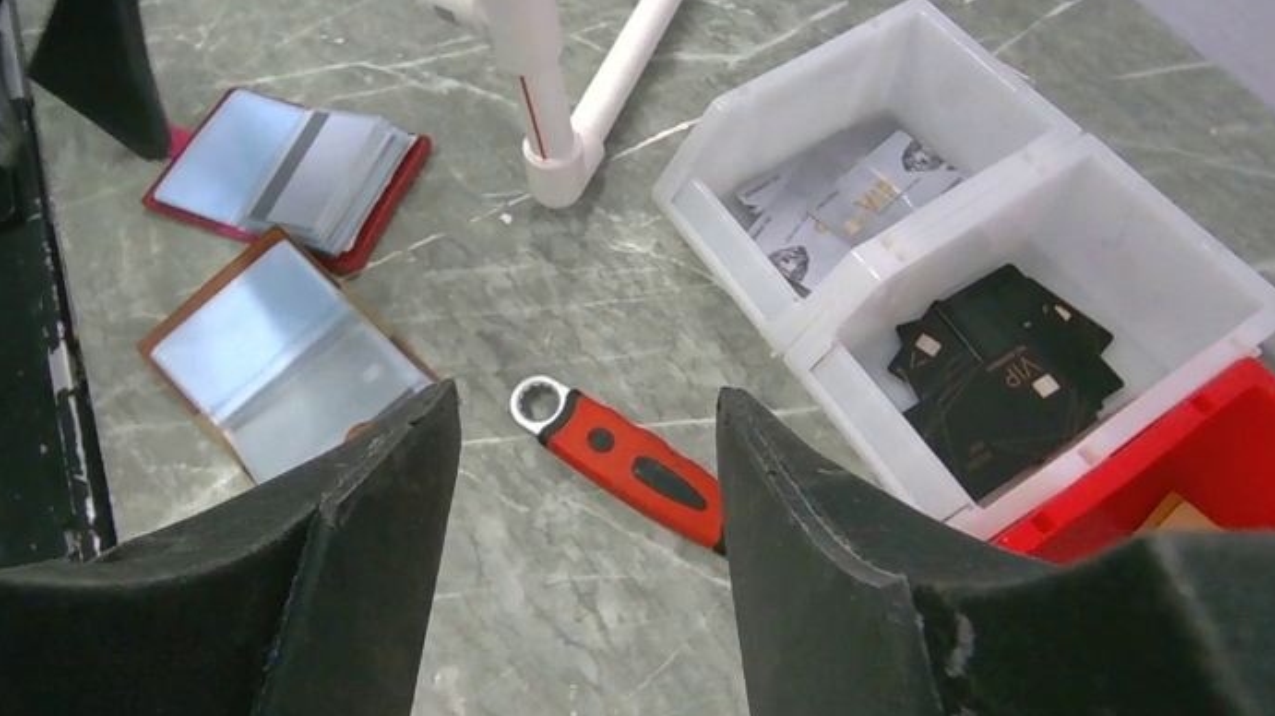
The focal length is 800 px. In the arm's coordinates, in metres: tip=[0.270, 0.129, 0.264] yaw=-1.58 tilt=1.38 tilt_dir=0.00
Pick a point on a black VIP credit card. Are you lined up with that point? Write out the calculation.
Black VIP credit card: at (999, 364)
Going straight down, the gripper lands at: (635, 617)
Offset right in the image ≈ 0.190 m
Offset up in the image ≈ 0.121 m
Image right, in the arm's axes = (cos(yaw), sin(yaw)) = (cos(-1.58), sin(-1.58)) = (-0.009, -1.000)
Image up, in the arm's axes = (-sin(yaw), cos(yaw)) = (1.000, -0.009)
Move = offset right * image right + offset up * image up = 0.190 * (-0.009, -1.000) + 0.121 * (1.000, -0.009) = (0.119, -0.191) m
New position = tip + move = (0.270, 0.129) + (0.119, -0.191) = (0.389, -0.062) m
Length of the move = sqrt(0.119^2 + (-0.191)^2) = 0.225 m
Lined up (within 0.02 m)? 0.225 >= 0.02, so no
